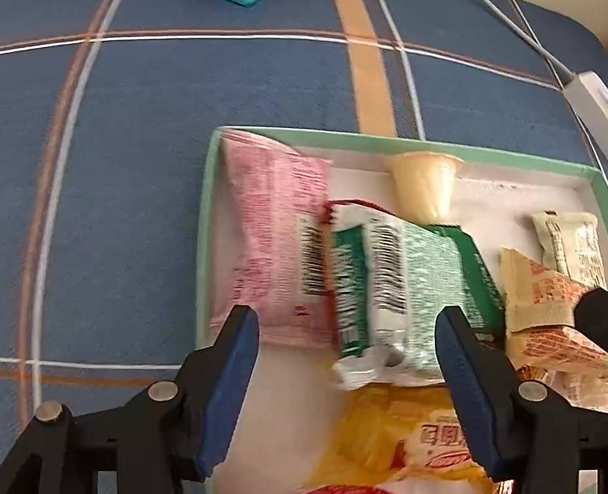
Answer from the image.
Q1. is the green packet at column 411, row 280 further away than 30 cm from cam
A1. no

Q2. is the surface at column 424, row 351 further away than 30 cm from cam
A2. no

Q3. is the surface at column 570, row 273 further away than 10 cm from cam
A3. yes

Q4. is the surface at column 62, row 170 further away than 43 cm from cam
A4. no

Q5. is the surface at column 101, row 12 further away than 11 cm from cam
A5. yes

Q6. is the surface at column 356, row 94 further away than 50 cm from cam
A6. no

